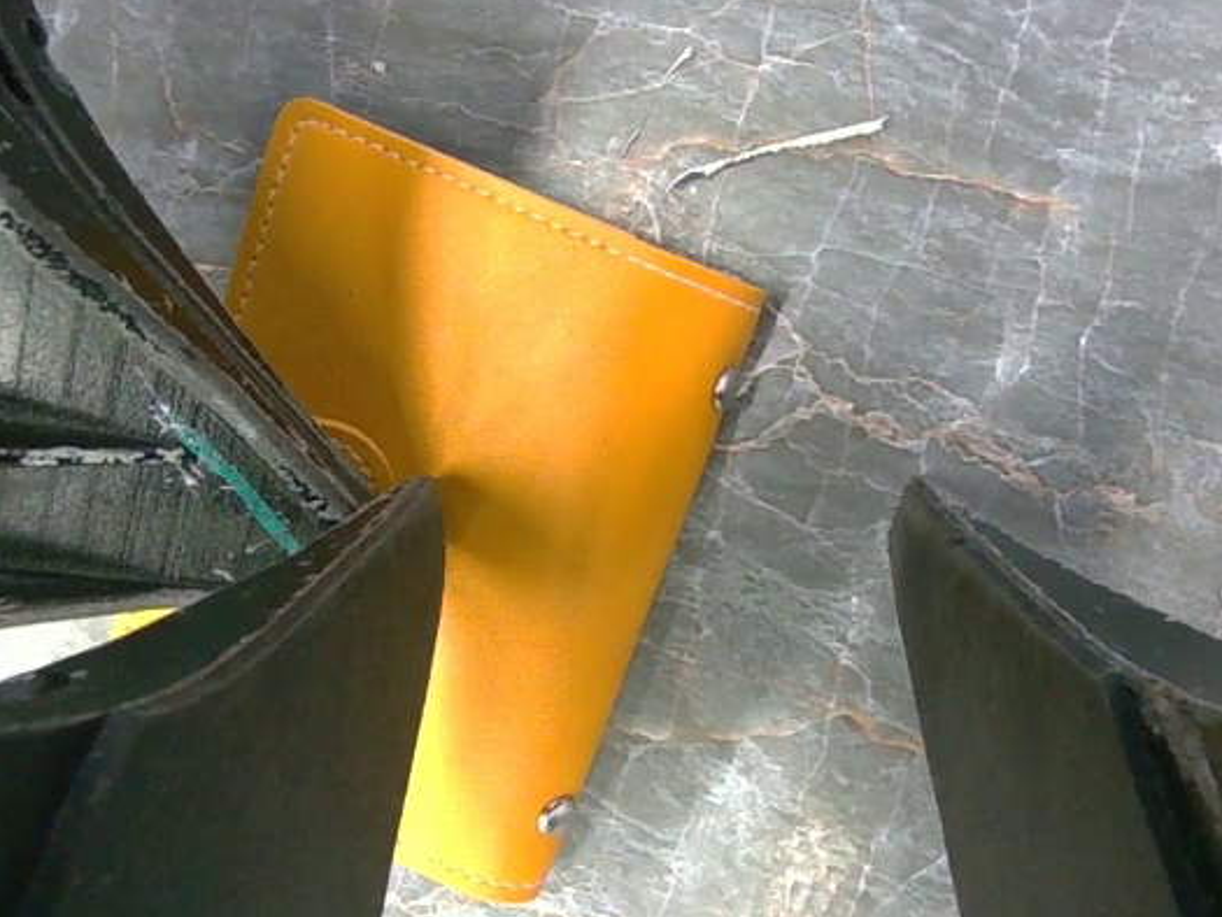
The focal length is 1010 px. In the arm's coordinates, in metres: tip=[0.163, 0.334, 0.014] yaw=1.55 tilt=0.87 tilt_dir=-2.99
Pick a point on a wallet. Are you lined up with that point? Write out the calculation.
Wallet: at (501, 347)
Where the gripper would land, going straight down: (668, 498)
Offset right in the image ≈ -0.024 m
Offset up in the image ≈ 0.022 m
Image right, in the arm's axes = (cos(yaw), sin(yaw)) = (cos(1.55), sin(1.55)) = (0.021, 1.000)
Image up, in the arm's axes = (-sin(yaw), cos(yaw)) = (-1.000, 0.021)
Move = offset right × image right + offset up × image up = -0.024 × (0.021, 1.000) + 0.022 × (-1.000, 0.021) = (-0.023, -0.024) m
Target = tip + move = (0.163, 0.334) + (-0.023, -0.024) = (0.140, 0.310) m
Length of the move = √((-0.023)² + (-0.024)²) = 0.033 m
Lined up (within 0.02 m)? 0.033 ≥ 0.02, so no
